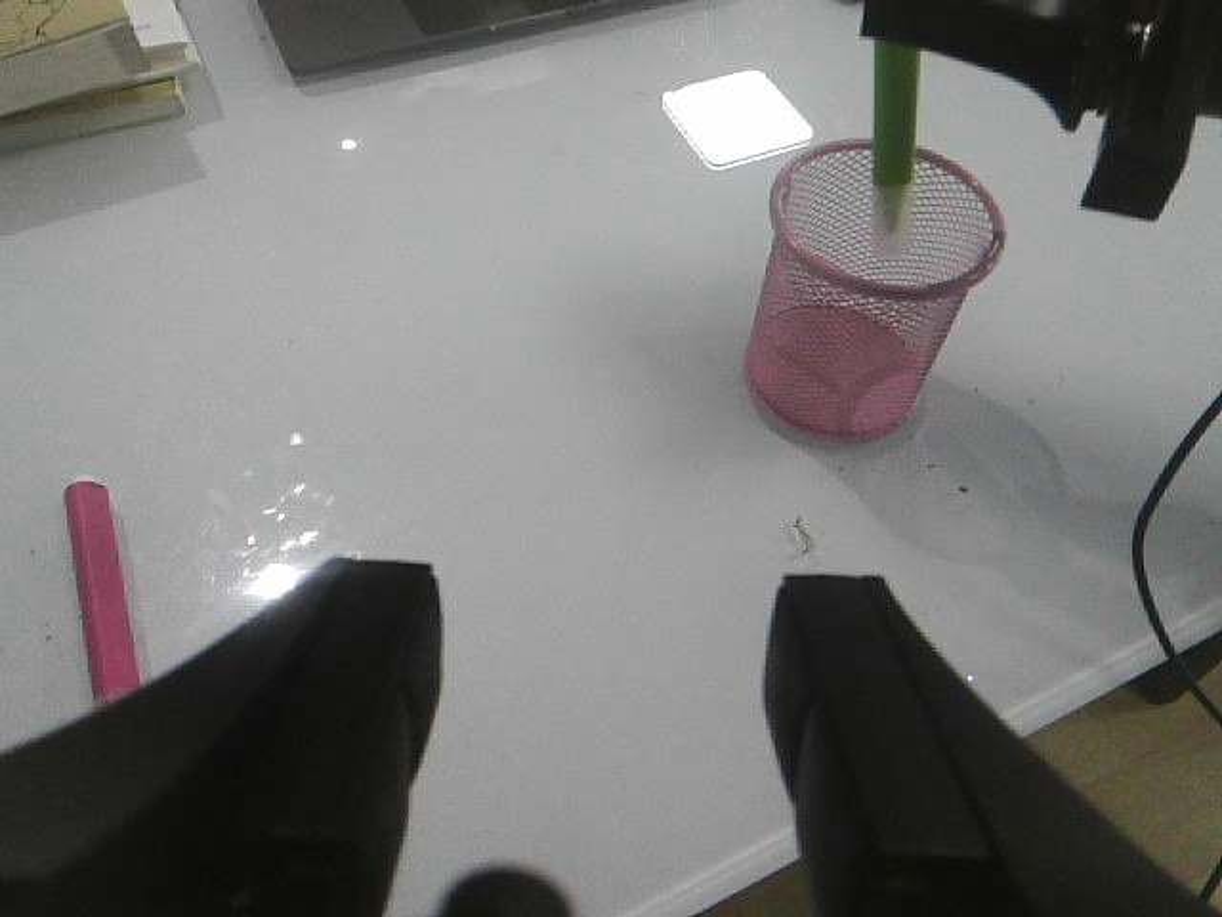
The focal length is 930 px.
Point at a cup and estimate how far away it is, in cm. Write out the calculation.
Pixel: (860, 297)
Edges: (765, 275), (959, 308)
Apparent span = √((959 − 765)² + (308 − 275)²) = 197 px
True span ≈ 7.4 cm
Depth = focal length × true span ÷ apparent span = 930 × 7.4 ÷ 197 = 34.9 cm
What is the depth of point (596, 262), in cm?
47.6
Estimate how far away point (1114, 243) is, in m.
0.50
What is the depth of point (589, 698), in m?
0.34
